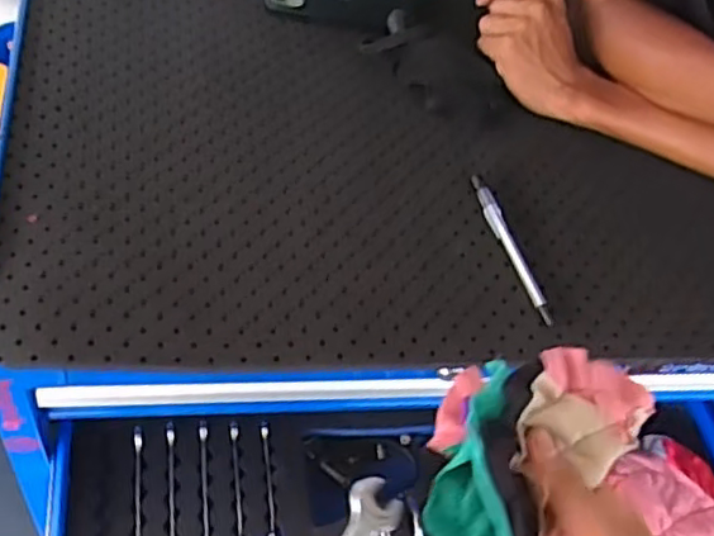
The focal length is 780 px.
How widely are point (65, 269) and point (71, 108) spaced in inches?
6.98

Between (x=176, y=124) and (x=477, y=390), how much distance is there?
1.252 feet

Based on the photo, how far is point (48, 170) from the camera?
60.1cm

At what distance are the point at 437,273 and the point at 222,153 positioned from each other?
0.672 ft

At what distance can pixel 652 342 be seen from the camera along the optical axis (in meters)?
0.61

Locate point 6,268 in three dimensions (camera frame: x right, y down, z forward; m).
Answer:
(-0.247, 0.000, 0.536)

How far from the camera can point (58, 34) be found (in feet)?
2.32

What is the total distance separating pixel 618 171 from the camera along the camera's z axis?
2.359 feet

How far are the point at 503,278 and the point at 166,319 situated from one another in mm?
262

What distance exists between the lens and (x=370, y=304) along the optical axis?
0.58 meters

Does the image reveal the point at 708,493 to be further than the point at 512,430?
Yes

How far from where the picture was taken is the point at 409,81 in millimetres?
729

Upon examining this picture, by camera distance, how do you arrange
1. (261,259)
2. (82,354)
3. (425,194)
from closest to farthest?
(82,354), (261,259), (425,194)

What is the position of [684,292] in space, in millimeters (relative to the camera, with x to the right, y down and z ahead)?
(262, 20, 650)

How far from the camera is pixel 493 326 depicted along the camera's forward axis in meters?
0.59

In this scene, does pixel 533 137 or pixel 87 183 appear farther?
pixel 533 137

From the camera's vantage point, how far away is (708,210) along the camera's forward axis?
2.339ft

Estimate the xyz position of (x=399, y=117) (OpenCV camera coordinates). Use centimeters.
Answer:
(3.7, -13.5, 71.5)

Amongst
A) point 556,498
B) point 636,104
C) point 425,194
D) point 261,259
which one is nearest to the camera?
point 556,498

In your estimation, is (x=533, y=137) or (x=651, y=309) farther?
(x=533, y=137)

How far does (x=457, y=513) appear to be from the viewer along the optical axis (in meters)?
0.38

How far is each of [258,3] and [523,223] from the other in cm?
35.4

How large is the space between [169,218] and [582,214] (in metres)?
0.34
